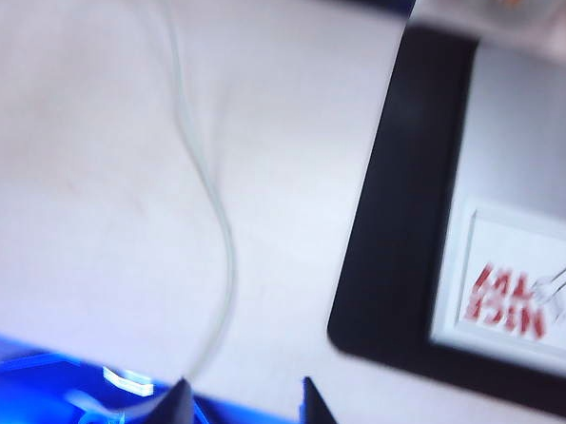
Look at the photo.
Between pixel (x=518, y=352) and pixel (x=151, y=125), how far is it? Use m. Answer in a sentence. In the real scene, pixel (x=151, y=125) and pixel (x=518, y=352) are separated by 0.285 m, point to point.
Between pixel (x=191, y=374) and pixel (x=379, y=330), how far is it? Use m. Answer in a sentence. In the real scene, pixel (x=379, y=330) and pixel (x=191, y=374) are separated by 0.120 m, point to point.
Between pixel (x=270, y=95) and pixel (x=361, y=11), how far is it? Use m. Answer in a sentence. In the real scene, pixel (x=361, y=11) and pixel (x=270, y=95) are separated by 0.108 m, point to point.
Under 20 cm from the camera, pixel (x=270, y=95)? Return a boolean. False
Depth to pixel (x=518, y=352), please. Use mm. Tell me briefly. Along the camera's viewing axis, pixel (x=518, y=352) is 259 mm out.
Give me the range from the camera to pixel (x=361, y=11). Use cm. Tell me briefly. Looking through the camera, pixel (x=361, y=11) is about 35.3 cm away.
